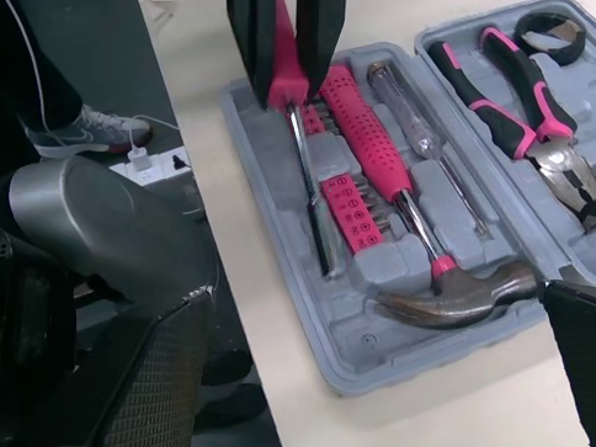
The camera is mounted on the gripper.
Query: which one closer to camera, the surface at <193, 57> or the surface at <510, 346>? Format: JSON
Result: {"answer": "surface at <510, 346>"}
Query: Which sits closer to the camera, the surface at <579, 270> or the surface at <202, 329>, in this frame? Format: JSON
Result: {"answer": "surface at <202, 329>"}
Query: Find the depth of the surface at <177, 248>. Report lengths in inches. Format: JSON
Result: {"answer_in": 16.5}
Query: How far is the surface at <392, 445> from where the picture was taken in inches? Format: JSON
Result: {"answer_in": 7.7}
